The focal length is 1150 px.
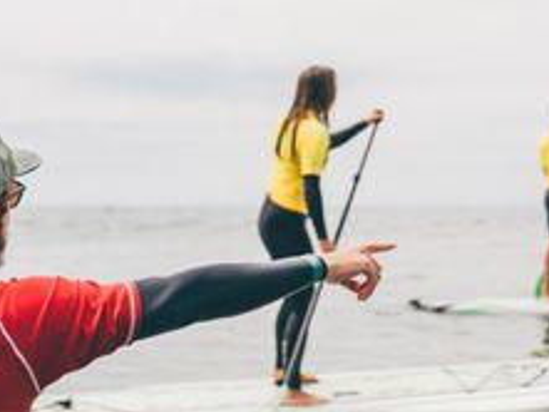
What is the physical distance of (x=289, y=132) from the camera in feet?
29.3

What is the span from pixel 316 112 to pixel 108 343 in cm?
655

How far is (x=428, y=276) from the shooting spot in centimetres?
3147

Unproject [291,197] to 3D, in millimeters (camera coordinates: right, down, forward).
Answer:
(143, -68, 9062)

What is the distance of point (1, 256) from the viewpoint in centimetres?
264

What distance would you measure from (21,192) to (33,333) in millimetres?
457

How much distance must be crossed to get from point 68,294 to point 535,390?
7.88m

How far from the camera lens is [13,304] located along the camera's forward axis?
2351mm

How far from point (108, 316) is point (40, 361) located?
16 centimetres

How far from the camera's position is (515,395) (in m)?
9.68

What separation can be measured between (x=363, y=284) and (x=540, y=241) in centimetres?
5726

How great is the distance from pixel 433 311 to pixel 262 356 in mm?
4038

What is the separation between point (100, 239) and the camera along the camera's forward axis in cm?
6354

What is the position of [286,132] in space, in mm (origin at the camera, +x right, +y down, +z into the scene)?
(102, -568, 8951)

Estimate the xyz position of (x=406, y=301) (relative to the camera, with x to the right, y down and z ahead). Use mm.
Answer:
(2592, 1880, 22519)

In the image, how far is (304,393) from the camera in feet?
31.9

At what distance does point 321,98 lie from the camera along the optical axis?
886 centimetres

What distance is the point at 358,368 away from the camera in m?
13.3
